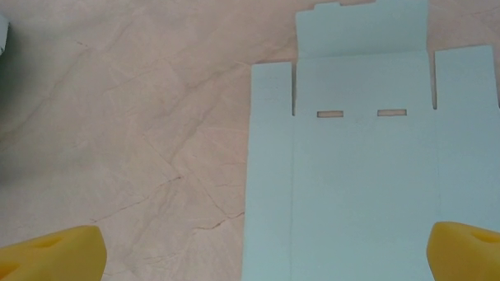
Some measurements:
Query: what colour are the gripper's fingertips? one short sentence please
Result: the gripper's fingertips are yellow.
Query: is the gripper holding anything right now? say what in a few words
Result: nothing, it's empty
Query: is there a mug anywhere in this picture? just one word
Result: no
Query: Teleop check — nudging the hand 20 centimeters forward, would it still be short of the flat pale-blue paper box blank at (x=371, y=192)? Yes or no?
Result: no
